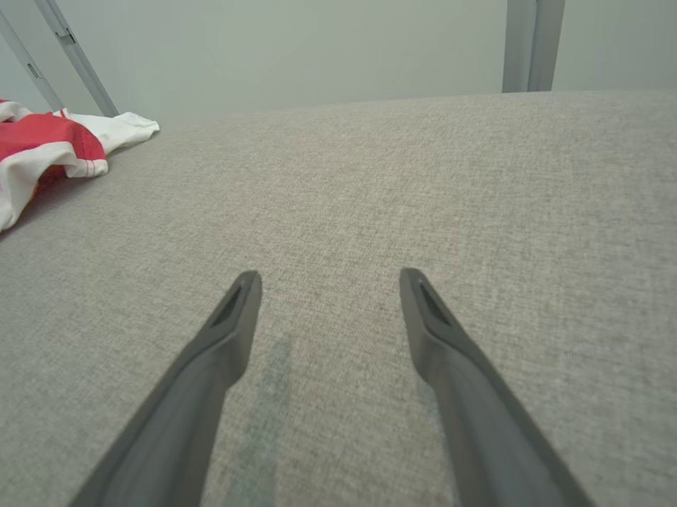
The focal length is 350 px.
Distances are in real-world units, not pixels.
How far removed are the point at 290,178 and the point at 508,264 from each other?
13.0 centimetres

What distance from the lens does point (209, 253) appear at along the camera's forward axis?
0.552ft

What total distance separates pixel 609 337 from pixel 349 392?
0.243ft

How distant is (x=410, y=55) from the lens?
0.565 metres

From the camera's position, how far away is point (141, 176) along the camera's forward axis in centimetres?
27.0

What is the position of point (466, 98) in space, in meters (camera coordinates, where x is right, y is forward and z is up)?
(0.093, 0.257, 0.112)

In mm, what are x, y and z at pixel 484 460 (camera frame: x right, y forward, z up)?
(25, 60, -35)

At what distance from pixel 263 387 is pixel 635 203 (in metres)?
0.152

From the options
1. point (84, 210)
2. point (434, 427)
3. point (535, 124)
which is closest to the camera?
point (434, 427)

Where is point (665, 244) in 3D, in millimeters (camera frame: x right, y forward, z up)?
(108, 118, 3)

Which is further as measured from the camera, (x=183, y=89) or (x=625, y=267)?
(x=183, y=89)

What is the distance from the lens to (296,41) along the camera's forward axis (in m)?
0.622

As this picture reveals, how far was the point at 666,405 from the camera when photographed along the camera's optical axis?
0.084 m

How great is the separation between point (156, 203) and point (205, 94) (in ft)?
2.220

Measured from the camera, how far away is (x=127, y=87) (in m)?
0.866

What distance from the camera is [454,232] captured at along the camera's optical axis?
0.143 m

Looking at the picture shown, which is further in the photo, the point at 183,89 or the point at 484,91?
the point at 183,89

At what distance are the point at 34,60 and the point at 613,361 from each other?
1.138m

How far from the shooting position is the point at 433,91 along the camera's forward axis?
0.586m

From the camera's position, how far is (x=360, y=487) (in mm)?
85

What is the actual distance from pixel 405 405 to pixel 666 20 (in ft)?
2.000

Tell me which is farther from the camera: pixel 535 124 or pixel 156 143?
pixel 156 143

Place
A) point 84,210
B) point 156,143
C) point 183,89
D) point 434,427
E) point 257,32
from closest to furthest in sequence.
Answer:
point 434,427, point 84,210, point 156,143, point 257,32, point 183,89
